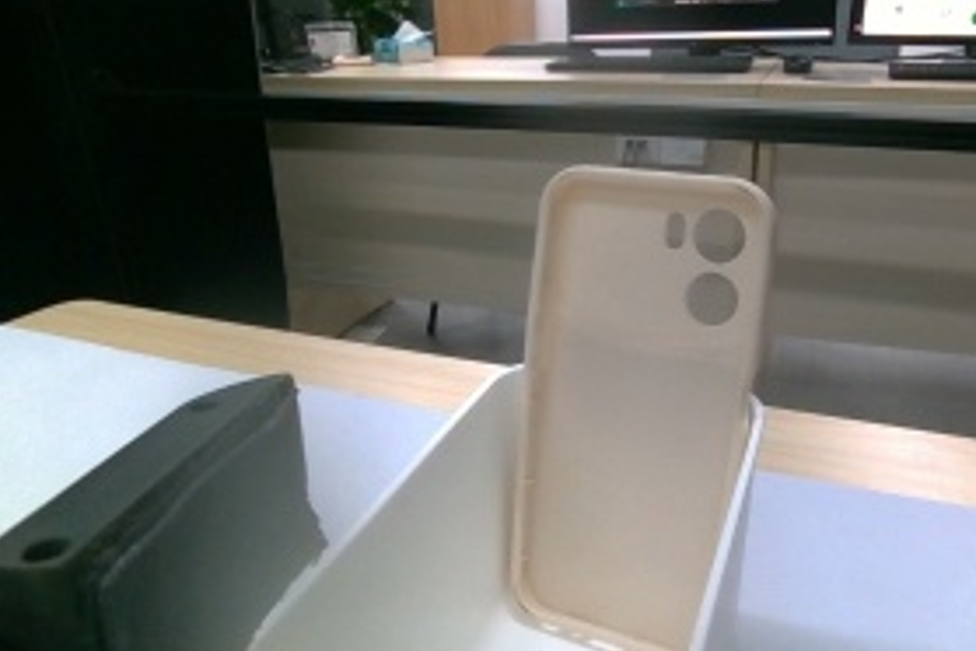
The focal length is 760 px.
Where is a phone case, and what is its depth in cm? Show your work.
Pixel: (645, 351)
Edge pixels: (612, 647), (662, 174)
Apparent span = √((662 - 612)² + (647 - 174)²) = 476 px
Real span ≈ 17.0 cm
Distance = focal length × real span / apparent span = 760 × 17.0 / 476 = 27.1 cm
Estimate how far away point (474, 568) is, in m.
0.26
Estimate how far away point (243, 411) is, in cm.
8.0
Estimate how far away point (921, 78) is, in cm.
136.8
